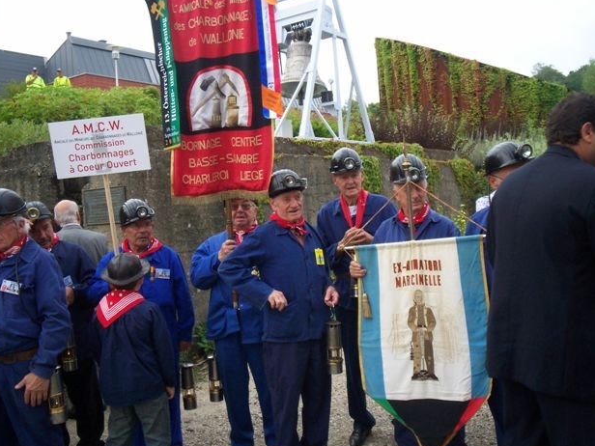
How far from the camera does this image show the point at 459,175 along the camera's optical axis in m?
13.6

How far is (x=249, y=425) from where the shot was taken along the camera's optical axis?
5041mm

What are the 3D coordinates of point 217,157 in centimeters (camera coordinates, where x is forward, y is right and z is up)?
(453, -59, 49)

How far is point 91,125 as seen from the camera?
196 inches

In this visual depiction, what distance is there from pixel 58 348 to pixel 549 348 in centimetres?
284

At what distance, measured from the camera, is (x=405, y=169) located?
3.99 meters

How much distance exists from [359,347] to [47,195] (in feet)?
16.1

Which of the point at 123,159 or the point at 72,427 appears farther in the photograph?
the point at 72,427

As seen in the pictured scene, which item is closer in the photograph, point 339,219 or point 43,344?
point 43,344

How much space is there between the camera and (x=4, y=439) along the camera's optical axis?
4032mm

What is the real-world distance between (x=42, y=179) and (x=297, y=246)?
4.35m

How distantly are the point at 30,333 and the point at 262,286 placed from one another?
1.50 meters

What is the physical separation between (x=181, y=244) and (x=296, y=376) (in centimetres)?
390

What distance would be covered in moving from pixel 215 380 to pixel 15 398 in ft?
5.11

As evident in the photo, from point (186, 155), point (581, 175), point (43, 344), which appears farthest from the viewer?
point (186, 155)

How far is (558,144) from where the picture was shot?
9.24 ft

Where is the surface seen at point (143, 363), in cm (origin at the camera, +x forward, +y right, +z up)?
(406, -103, -94)

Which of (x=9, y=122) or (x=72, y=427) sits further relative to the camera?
(x=9, y=122)

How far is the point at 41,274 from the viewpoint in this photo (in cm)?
389

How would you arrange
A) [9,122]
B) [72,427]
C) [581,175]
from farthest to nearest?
[9,122] → [72,427] → [581,175]

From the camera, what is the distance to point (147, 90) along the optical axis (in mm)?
13217

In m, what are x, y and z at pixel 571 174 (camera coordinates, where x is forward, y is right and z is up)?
(2.62, 1.18, 0.21)

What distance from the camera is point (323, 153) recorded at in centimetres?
1009
